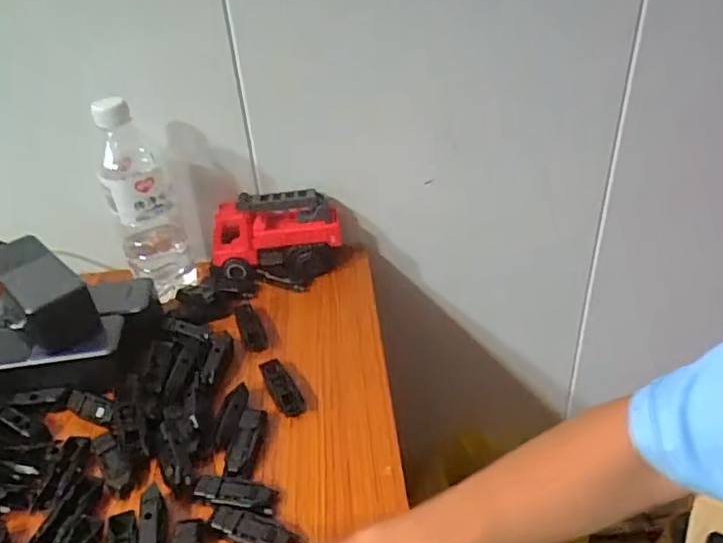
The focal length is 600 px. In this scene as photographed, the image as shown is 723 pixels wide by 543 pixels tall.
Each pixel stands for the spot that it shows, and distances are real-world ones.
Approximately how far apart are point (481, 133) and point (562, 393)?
50.1 cm

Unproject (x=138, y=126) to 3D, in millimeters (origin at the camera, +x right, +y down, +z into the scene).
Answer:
(-217, -141, 581)

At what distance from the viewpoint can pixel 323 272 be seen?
0.66 meters

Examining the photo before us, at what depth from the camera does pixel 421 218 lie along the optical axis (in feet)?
2.84

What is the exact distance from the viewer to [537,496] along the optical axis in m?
0.33

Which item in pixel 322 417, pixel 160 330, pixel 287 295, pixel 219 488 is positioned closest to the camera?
pixel 219 488

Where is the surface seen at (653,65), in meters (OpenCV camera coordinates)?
(0.275, -0.194, 0.576)

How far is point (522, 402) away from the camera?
0.93 meters

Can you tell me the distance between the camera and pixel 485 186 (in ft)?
2.01

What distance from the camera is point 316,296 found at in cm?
64.0

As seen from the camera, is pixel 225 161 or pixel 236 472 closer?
pixel 236 472

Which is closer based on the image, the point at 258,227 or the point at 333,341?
the point at 333,341

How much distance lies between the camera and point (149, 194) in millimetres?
589

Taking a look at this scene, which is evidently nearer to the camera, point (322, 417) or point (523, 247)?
point (322, 417)

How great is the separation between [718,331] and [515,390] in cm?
28.0

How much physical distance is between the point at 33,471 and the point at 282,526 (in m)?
0.21

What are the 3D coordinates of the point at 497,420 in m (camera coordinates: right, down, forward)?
(0.205, 0.225, 0.911)

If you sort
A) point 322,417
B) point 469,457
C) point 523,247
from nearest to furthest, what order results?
point 322,417 → point 523,247 → point 469,457

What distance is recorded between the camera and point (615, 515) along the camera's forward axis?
351mm

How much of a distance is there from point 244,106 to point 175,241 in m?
0.20

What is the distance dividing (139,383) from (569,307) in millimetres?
541

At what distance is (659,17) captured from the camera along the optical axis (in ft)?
1.82

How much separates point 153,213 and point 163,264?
8.3cm
